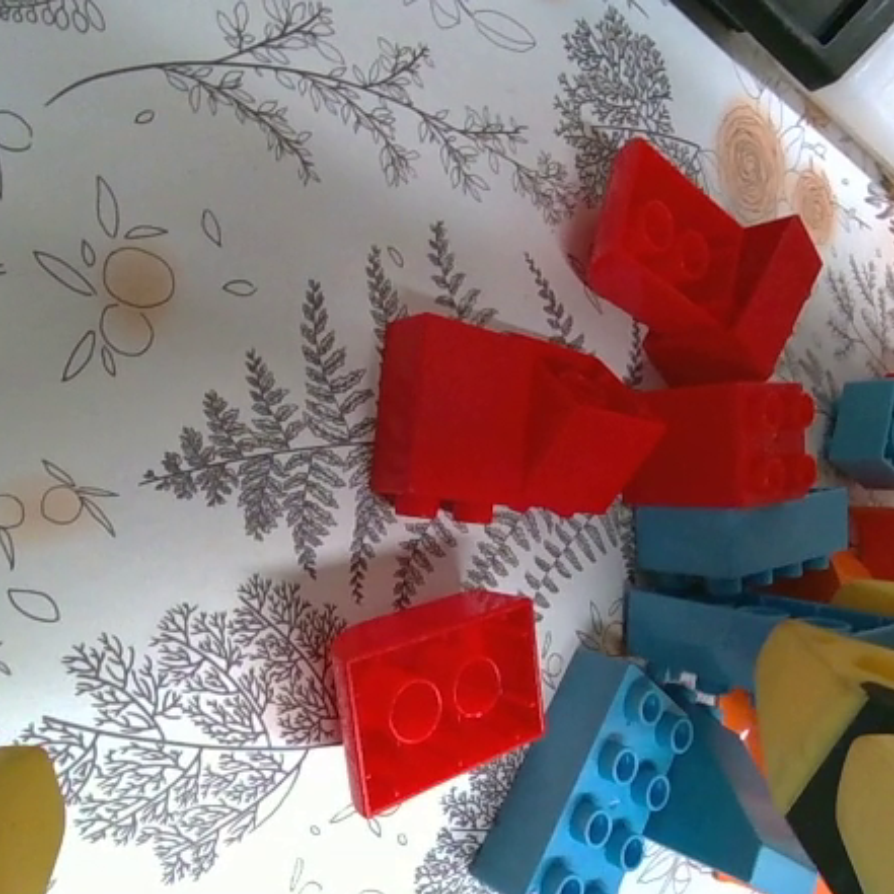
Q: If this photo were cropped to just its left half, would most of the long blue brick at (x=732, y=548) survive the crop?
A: no
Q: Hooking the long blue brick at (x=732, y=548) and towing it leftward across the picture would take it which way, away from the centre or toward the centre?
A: toward the centre
